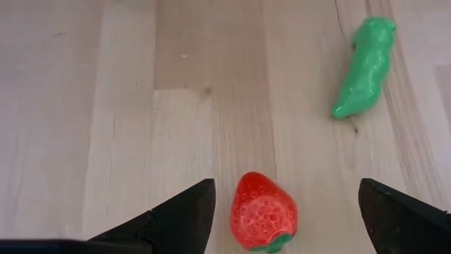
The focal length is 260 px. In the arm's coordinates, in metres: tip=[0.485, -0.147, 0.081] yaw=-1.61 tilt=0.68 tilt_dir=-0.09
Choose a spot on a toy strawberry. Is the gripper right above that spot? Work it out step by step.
Toy strawberry: pixel (263, 211)
Going straight down, the gripper lands at: (274, 202)
Gap right in the image ~ -0.006 m
Gap up in the image ~ -0.005 m
Image right, in the arm's axes = (cos(yaw), sin(yaw)) = (cos(-1.61), sin(-1.61)) = (-0.039, -0.999)
Image up, in the arm's axes = (-sin(yaw), cos(yaw)) = (0.999, -0.039)
Move = gap right * image right + gap up * image up = -0.006 * (-0.039, -0.999) + (-0.005) * (0.999, -0.039) = (-0.005, 0.006) m
Goal = tip + move = (0.485, -0.147) + (-0.005, 0.006) = (0.480, -0.141) m
Length of the move = sqrt((-0.005)**2 + 0.006**2) = 0.008 m
Lined up (within 0.02 m)? 0.008 < 0.02, so yes
